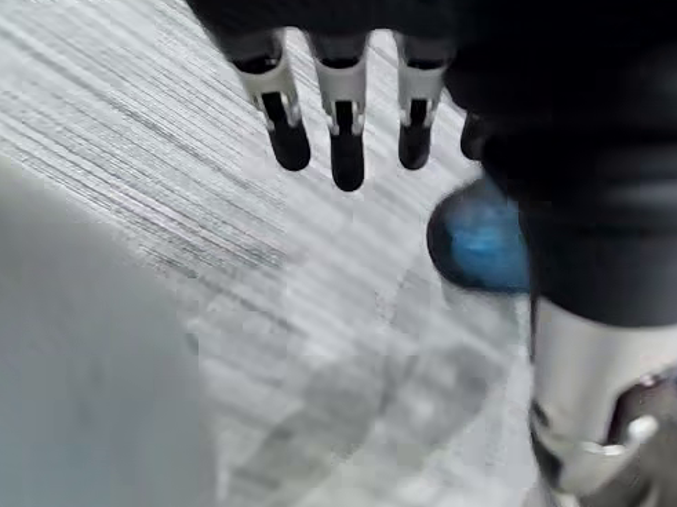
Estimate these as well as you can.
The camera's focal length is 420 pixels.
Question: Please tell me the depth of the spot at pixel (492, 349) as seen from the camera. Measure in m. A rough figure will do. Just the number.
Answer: 0.67

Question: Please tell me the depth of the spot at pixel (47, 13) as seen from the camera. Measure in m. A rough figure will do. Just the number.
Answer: 0.51

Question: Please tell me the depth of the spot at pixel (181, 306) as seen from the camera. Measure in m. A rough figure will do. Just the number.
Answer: 0.52

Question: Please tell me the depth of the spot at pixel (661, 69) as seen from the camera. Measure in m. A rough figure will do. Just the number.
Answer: 0.04

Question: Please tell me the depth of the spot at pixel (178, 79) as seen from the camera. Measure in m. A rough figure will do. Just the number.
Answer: 0.55

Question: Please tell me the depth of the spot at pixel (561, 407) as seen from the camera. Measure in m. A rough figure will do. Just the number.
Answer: 0.07

